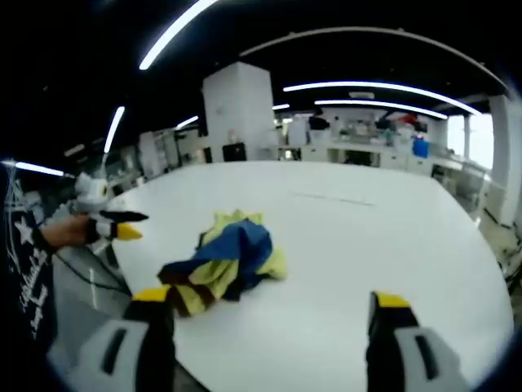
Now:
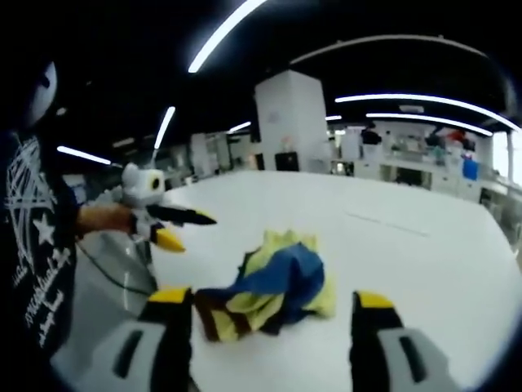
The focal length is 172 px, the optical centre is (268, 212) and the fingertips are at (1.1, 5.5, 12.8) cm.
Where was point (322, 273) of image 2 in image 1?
[269, 241]
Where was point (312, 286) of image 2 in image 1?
[262, 252]
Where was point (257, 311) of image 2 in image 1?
[217, 280]
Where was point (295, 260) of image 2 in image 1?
[243, 231]
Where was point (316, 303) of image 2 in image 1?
[267, 266]
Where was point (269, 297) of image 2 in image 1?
[225, 266]
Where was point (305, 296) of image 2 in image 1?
[257, 262]
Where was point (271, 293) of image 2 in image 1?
[226, 262]
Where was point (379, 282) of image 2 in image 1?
[330, 250]
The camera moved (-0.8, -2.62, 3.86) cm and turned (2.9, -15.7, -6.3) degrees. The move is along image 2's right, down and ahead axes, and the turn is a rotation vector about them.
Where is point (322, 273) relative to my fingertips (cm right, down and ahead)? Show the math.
Match in image 1: (269, 241)
Lens distortion: too large to triangulate
Estimated depth ≈ 25.1 cm
Right of the camera ≈ 8.6 cm
Down from the camera ≈ 9.7 cm
Offset = (right, down, depth) - fingertips = (8.6, 9.7, 25.1) - (1.1, 5.5, 12.8) = (7.5, 4.2, 12.3) cm
Between the fingers? no
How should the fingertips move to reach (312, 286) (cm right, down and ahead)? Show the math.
Match in image 1: (262, 252)
Lens distortion: too large to triangulate
Estimated depth ≈ 23.3 cm
Right of the camera ≈ 6.6 cm
Down from the camera ≈ 10.9 cm
Offset = (right, down, depth) - fingertips = (6.6, 10.9, 23.3) - (1.1, 5.5, 12.8) = (5.5, 5.4, 10.5) cm
Between the fingers? no
